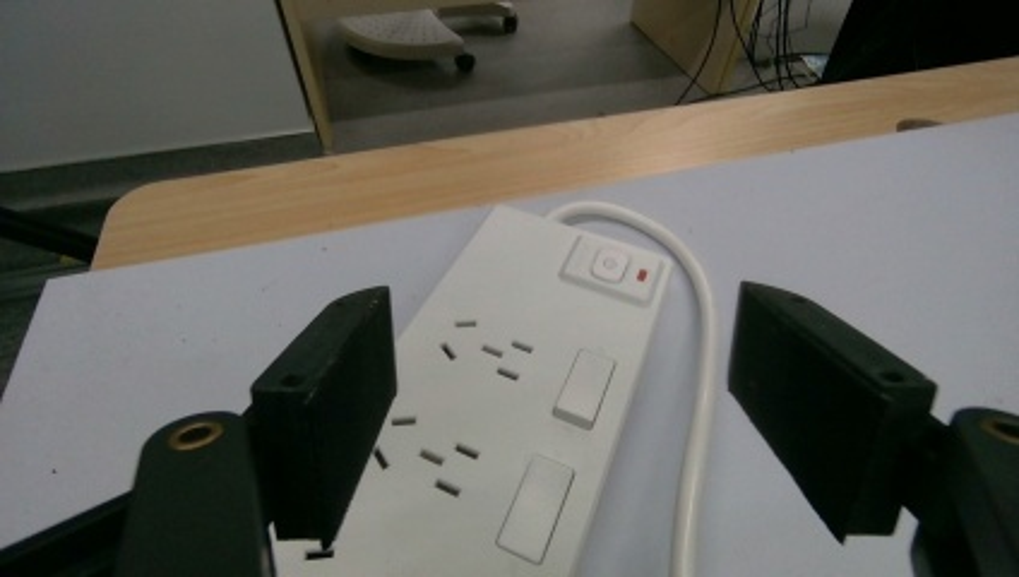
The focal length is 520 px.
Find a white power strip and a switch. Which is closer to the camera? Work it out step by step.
White power strip: pixel (522, 347), depth ≈ 19.2 cm
Switch: pixel (525, 534), depth ≈ 14.8 cm
Compare the depths: 14.8 < 19.2
Closer to the camera: switch
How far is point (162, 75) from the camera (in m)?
1.152
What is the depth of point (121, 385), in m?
0.204
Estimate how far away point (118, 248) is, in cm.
28.4
